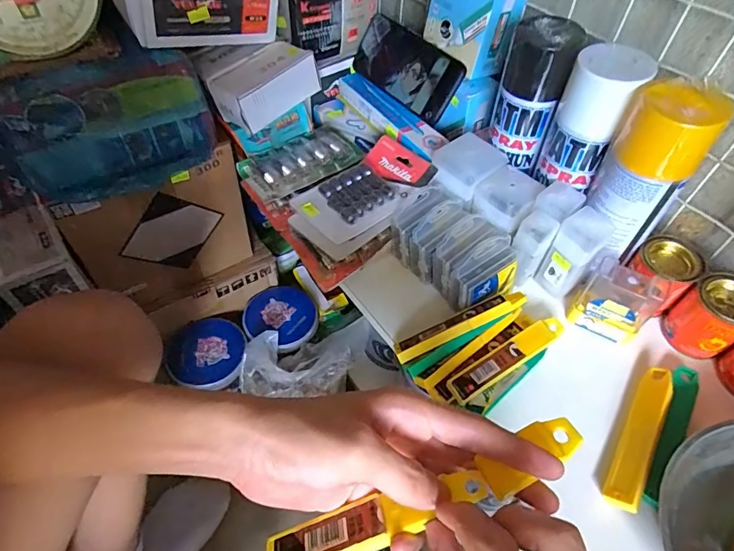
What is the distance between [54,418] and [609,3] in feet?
1.931

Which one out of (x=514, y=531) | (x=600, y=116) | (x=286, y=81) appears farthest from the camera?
(x=286, y=81)

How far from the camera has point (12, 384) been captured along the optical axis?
0.838 feet

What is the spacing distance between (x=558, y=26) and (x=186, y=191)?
0.440 metres

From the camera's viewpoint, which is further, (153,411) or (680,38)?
(680,38)

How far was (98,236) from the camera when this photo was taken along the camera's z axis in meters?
0.517

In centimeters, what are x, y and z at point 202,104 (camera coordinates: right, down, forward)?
(-18.5, -19.2, 49.8)

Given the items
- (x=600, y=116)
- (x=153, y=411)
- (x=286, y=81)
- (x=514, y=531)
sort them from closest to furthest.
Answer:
(x=514, y=531)
(x=153, y=411)
(x=600, y=116)
(x=286, y=81)

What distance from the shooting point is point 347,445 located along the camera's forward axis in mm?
209

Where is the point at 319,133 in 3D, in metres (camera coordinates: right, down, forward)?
(-0.061, -0.182, 0.567)

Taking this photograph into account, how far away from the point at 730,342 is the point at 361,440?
0.384m

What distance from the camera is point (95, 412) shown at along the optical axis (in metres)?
0.241

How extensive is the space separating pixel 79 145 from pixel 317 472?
41.5 cm

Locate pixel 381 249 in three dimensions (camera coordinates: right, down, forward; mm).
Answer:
(16, -29, 496)

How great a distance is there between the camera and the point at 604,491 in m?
0.357

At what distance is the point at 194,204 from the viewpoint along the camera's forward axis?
0.568m

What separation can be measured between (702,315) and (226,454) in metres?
0.419

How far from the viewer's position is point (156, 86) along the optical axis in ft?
1.527

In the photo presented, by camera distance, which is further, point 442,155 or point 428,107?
point 428,107

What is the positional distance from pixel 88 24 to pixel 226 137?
166mm

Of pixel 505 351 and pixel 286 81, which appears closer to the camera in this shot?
pixel 505 351

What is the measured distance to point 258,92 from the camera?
489 mm

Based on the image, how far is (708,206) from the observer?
1.474ft
